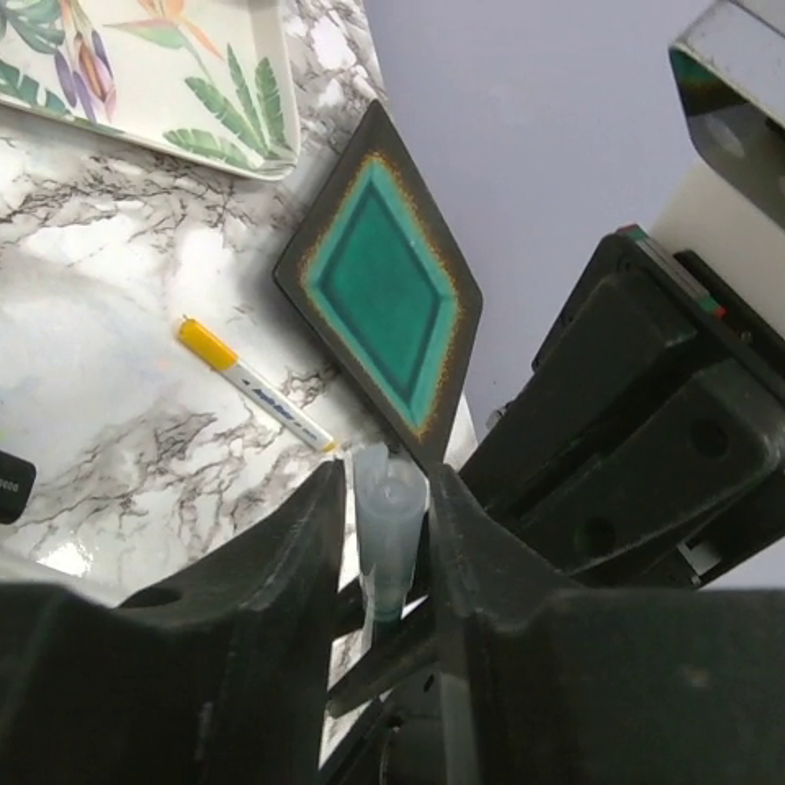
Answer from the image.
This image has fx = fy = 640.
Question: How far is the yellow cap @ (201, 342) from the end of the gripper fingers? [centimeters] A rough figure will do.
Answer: 20 centimeters

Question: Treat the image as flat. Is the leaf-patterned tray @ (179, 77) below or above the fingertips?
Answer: above

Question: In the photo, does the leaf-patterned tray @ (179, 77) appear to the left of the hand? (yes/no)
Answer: yes

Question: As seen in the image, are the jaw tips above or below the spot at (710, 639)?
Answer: above

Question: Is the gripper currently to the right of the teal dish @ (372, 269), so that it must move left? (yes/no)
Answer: yes

